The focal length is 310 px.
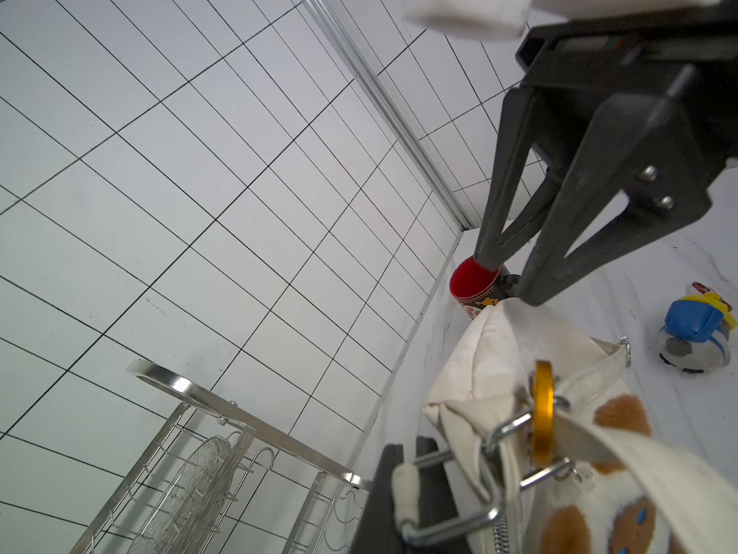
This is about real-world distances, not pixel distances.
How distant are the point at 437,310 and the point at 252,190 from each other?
43.2 cm

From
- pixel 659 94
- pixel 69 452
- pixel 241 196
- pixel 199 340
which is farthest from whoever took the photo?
pixel 241 196

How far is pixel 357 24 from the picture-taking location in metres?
0.655

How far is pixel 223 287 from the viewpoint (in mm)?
528

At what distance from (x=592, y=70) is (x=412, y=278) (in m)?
0.678

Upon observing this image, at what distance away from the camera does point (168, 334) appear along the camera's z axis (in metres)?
0.475

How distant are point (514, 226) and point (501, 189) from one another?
2.4cm

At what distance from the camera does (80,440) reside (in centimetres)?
40.5

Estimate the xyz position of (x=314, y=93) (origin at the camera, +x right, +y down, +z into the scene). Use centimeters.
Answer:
(-10.8, -35.4, 65.9)

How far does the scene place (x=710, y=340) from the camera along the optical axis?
0.982 feet

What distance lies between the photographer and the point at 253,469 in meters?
0.516

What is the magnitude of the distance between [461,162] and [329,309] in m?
0.471

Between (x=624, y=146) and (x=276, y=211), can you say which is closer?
(x=624, y=146)

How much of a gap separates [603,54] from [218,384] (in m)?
0.561

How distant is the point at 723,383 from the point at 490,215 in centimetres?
37.8

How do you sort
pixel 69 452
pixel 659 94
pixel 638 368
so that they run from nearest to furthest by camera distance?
pixel 659 94
pixel 638 368
pixel 69 452

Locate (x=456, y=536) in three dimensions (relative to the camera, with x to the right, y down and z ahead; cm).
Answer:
(1.7, 4.8, 5.9)

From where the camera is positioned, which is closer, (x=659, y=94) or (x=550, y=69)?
(x=659, y=94)

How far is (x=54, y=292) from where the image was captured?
411mm

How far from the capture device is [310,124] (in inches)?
25.59

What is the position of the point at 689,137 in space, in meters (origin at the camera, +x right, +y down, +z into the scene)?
(0.097, -0.040, 0.086)

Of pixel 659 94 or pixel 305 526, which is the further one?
pixel 305 526

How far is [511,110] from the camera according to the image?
134mm
